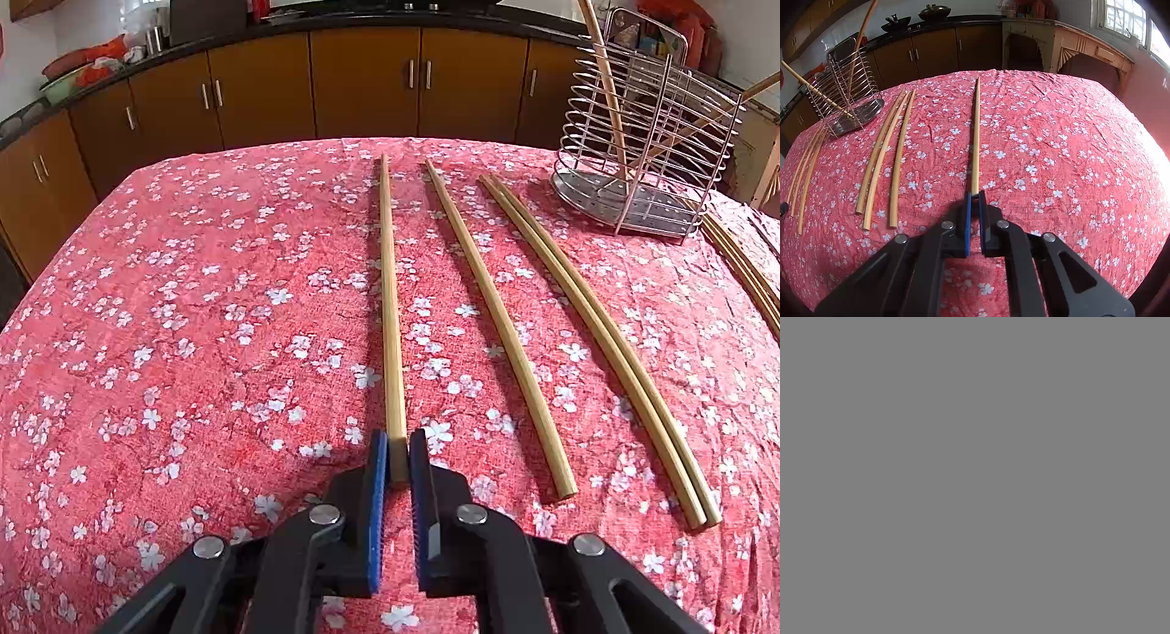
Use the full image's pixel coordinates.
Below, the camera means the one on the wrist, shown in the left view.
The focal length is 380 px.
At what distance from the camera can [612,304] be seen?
7.17 inches

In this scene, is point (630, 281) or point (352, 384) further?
point (630, 281)

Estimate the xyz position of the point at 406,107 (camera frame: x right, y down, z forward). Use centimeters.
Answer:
(5.5, -76.8, 122.9)

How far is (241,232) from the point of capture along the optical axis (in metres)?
0.228

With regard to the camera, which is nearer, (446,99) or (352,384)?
(352,384)

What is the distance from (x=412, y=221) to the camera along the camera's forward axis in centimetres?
23.1

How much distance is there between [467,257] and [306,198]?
12.6cm

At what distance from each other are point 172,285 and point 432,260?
150 millimetres

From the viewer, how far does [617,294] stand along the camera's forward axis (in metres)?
0.188

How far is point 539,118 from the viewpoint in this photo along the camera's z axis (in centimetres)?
122.8

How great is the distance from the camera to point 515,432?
132 millimetres

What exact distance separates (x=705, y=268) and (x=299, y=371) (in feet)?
0.977

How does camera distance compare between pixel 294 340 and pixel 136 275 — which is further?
pixel 136 275

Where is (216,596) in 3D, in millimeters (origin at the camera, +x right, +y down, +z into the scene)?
(-34, 51, 51)

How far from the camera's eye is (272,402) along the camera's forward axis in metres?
0.141

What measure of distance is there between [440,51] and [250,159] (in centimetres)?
111.3

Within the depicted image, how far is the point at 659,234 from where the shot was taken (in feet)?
0.792
